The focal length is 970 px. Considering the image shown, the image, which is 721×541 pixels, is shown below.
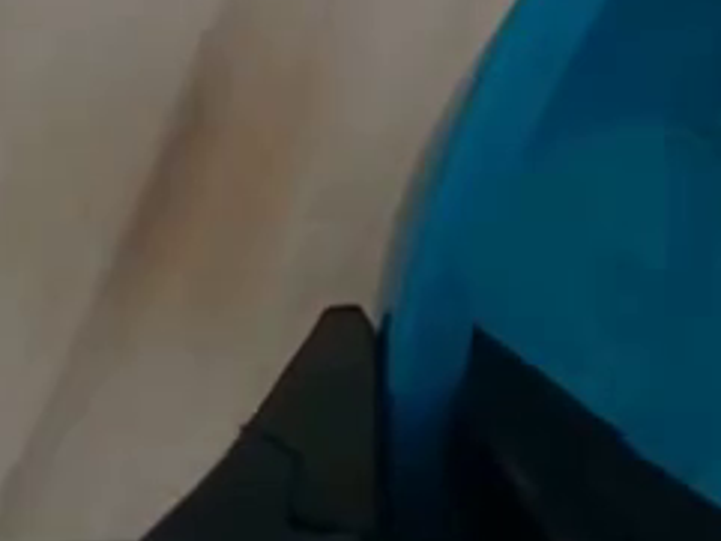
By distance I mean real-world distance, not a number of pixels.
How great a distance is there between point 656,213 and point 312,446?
0.081 m

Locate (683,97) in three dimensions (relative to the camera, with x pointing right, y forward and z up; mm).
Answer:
(45, 135, 24)

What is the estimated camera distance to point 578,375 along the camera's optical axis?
0.434 feet

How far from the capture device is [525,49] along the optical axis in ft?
0.311

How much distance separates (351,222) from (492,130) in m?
0.204

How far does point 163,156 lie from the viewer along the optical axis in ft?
0.905

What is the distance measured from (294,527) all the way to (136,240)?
0.224 metres

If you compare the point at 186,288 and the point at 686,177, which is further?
the point at 186,288

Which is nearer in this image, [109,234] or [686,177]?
[686,177]

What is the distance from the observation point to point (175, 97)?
0.274 meters

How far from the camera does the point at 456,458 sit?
0.085 metres

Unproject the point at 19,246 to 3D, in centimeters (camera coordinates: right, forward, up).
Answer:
(-9.5, 26.7, 0.7)

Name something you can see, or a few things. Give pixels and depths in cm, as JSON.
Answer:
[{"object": "bowl", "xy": [689, 336], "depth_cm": 14.3}]

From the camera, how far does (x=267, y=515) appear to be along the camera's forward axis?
0.065 m

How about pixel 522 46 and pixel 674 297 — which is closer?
pixel 522 46

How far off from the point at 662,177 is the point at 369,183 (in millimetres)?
165

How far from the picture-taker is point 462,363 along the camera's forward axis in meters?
0.091

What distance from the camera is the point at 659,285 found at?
0.139 m
